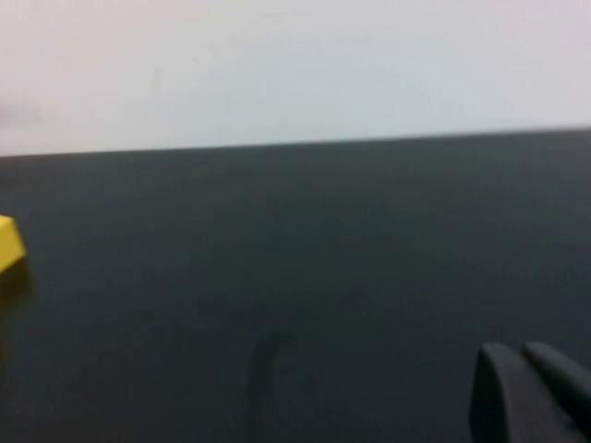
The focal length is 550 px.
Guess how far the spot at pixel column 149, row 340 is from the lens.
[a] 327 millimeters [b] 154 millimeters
a

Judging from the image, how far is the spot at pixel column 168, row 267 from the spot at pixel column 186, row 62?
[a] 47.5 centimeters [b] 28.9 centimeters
b

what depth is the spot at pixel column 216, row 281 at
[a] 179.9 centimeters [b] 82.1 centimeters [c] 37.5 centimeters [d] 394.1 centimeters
c

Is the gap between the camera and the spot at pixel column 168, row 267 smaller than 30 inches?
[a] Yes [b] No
a

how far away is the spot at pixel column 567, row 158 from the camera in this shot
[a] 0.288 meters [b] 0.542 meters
b

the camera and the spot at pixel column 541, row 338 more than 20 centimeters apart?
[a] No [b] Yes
b

